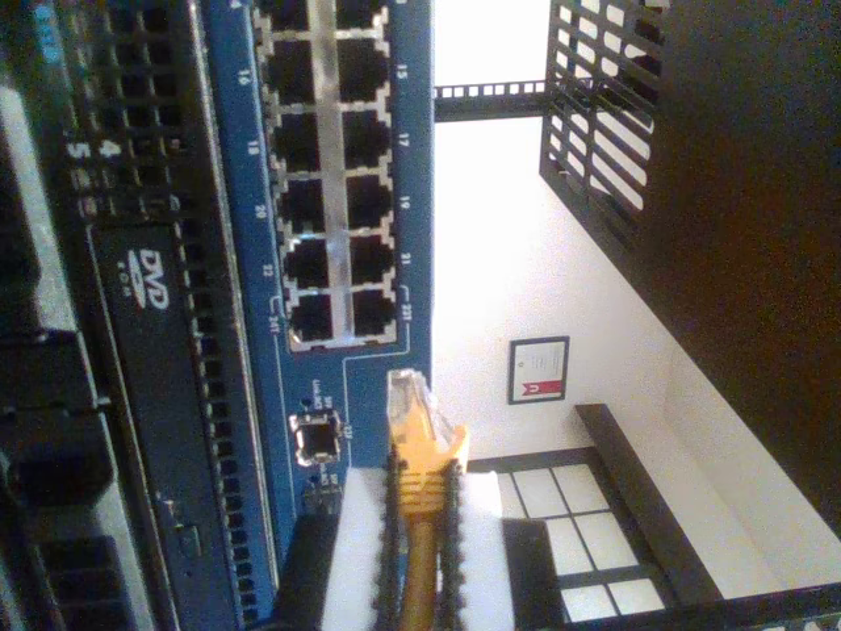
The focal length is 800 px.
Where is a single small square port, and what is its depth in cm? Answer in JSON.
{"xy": [317, 438], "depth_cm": 20.2}
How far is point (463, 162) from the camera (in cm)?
285.9
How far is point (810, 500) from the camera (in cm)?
29.9
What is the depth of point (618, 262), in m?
0.470
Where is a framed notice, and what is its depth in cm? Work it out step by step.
Location: (539, 370)
Edge pixels: (509, 370), (567, 370)
Span in the image = 567 - 509 = 58 px
Physical span ≈ 26.2 cm
Distance = focal length * physical span / span in the image = 800 * 26.2 / 58 = 361.4 cm
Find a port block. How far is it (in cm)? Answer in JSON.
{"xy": [326, 172], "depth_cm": 16.9}
